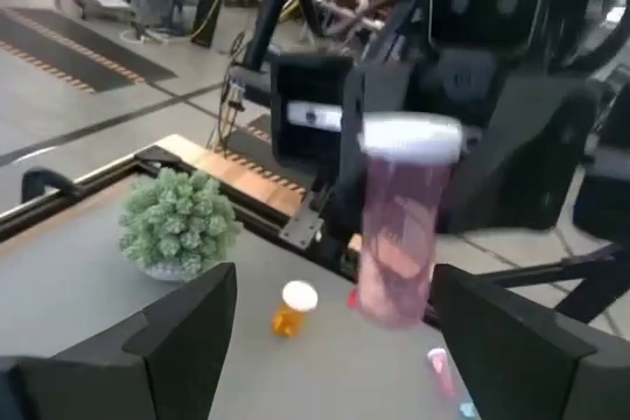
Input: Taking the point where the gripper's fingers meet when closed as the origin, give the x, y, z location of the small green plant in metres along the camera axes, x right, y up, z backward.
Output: (-0.147, 0.009, -0.307)
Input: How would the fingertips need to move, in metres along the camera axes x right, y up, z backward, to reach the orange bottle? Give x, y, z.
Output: (-0.021, -0.101, -0.361)
